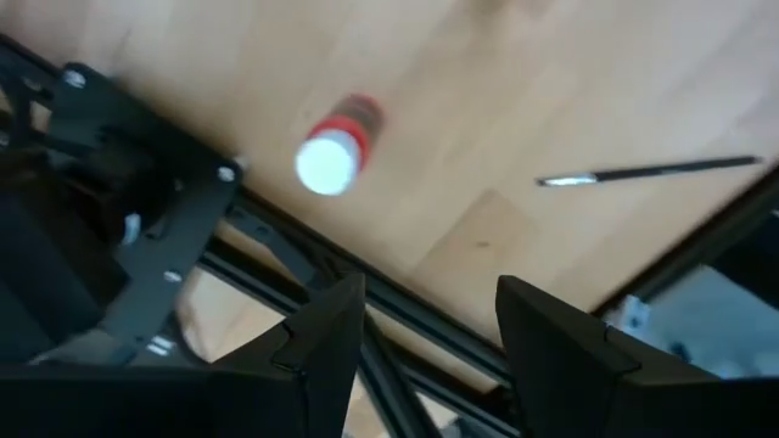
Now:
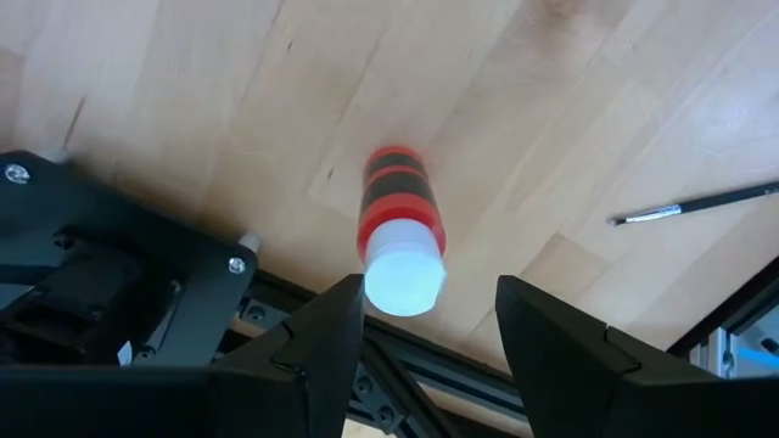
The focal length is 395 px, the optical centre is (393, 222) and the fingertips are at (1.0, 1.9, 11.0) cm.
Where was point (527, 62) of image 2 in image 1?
[468, 37]
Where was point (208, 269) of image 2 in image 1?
[204, 174]
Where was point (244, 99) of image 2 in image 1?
[244, 38]
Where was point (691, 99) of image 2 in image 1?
[602, 84]
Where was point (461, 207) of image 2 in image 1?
[408, 155]
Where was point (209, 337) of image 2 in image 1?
[199, 232]
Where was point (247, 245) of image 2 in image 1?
[238, 162]
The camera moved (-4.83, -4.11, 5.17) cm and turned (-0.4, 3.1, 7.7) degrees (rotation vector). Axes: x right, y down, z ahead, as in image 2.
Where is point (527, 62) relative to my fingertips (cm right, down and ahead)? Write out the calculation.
Match in image 1: (468, 37)
Lens distortion: small
Corrected for the turn = (468, 37) rotated by (0.4, -3.1, -7.7) degrees = (421, 28)
Shift in x = 421 − 527 = -106 px
Pixels from centre = 421 − 393 = 28 px
Depth = (focal length × move right − pixels from centre × move ahead) ÷ shift = (395 × (-4.83) − 28 × 5.17) ÷ (-106) = (-1907.85 − 144.76) ÷ (-106) = -2052.61 ÷ (-106) = 19.4 cm
Right of the camera = (x − centre x) × depth ÷ focal length = (527 − 393) × 19.4 ÷ 395 = 6.6 cm
Down from the camera = (y − centre y) × depth ÷ focal length = (62 − 222) × 19.4 ÷ 395 = -7.9 cm
Offset = (right, down, depth) − fingertips = (6.6, -7.9, 19.4) − (1.0, 1.9, 11.0) = (5.6, -9.8, 8.4) cm
Would the fingertips close on that exact spot? no
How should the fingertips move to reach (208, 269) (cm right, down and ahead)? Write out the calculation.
Match in image 1: (204, 174)
Lens distortion: small
Corrected for the turn = (204, 174) rotated by (0.4, -3.1, -7.7) degrees = (172, 198)
Shift in y = 198 − 269 = -71 px
Pixels from centre = 198 − 222 = -24 px
Depth = (focal length × move down − pixels from centre × move ahead) ÷ shift = (395 × (-4.11) − (-24) × 5.17) ÷ (-71) = (-1623.45 − (-124.08)) ÷ (-71) = -1499.37 ÷ (-71) = 21.1 cm
Right of the camera = (x − centre x) × depth ÷ focal length = (208 − 393) × 21.1 ÷ 395 = -9.9 cm
Down from the camera = (y − centre y) × depth ÷ focal length = (269 − 222) × 21.1 ÷ 395 = 2.5 cm
Offset = (right, down, depth) − fingertips = (-9.9, 2.5, 21.1) − (1.0, 1.9, 11.0) = (-10.9, 0.6, 10.1) cm
Would the fingertips close on that exact spot? no
